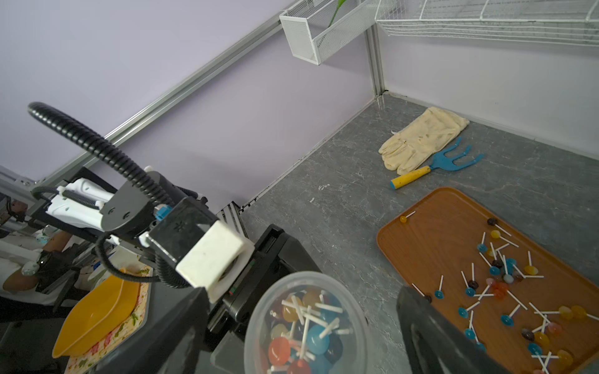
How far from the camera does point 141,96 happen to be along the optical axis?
1.714 ft

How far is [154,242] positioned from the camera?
0.119m

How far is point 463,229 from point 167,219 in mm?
530

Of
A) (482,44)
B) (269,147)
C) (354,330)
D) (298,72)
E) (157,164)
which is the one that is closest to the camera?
(354,330)

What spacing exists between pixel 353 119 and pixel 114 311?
973 millimetres

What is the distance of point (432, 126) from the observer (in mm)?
624

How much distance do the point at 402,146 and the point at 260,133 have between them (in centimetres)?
45.0

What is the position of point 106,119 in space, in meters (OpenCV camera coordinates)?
(-0.475, -0.142, 0.510)

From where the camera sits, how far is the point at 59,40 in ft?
1.388

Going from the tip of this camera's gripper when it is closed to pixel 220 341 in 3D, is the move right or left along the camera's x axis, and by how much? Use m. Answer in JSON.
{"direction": "left", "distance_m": 0.058}

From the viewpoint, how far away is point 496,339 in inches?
13.12

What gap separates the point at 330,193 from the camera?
0.640 metres

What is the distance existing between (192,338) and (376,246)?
1.556 ft

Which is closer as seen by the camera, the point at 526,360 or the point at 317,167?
the point at 526,360

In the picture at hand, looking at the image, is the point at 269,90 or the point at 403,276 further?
the point at 269,90

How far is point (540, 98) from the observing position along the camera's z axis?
0.450m

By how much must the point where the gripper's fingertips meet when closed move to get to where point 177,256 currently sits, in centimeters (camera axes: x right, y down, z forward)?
(-6.8, -1.3, 1.9)

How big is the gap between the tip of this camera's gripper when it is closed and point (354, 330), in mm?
40

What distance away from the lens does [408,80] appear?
2.383 feet

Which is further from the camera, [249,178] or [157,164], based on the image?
[249,178]

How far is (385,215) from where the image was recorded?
528 mm

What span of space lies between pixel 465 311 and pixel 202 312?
45.4 cm

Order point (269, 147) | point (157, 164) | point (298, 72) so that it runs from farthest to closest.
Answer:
1. point (269, 147)
2. point (298, 72)
3. point (157, 164)

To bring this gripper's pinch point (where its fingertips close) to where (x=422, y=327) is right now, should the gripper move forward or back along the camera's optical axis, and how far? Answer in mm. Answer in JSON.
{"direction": "back", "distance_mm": 18}

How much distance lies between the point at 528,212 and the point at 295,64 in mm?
661

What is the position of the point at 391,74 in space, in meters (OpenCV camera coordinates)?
(0.333, -0.370, 0.775)

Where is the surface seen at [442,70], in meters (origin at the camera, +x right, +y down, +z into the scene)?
(0.406, -0.298, 0.602)
